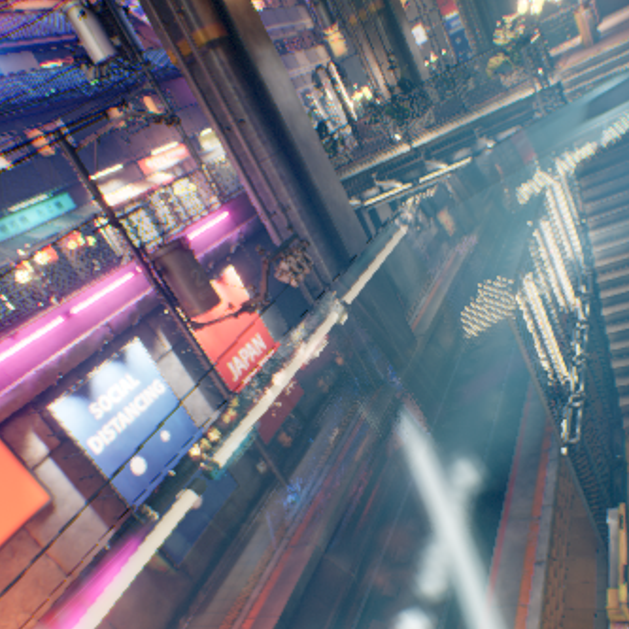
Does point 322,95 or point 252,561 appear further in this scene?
point 322,95

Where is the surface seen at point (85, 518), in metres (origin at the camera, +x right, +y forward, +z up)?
(-4.54, 12.56, -4.20)

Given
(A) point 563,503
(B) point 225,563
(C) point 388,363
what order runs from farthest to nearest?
(C) point 388,363
(B) point 225,563
(A) point 563,503

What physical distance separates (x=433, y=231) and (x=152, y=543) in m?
31.3

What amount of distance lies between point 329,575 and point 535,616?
5.74 meters

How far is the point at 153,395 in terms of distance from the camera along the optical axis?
45.9 ft

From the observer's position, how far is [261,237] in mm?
20091

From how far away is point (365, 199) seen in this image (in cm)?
2349

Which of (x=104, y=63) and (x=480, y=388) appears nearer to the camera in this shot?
(x=480, y=388)

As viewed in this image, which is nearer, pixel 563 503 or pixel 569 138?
pixel 569 138

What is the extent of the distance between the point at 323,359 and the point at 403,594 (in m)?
9.75

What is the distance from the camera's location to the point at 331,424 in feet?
61.8

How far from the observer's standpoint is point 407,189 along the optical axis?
936 inches

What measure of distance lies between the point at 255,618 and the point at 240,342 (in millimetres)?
7169

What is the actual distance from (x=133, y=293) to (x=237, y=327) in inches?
109

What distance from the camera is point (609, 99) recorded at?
610cm

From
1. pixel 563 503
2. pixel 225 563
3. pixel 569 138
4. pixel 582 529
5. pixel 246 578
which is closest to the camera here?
pixel 569 138

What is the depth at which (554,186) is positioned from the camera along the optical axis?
12886mm

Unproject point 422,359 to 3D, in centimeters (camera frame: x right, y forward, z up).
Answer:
(391, 2100, -167)

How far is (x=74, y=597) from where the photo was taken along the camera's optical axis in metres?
2.93

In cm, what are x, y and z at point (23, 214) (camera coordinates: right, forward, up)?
(-1139, 2638, 381)

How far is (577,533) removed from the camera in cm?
991

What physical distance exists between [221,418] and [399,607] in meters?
10.2
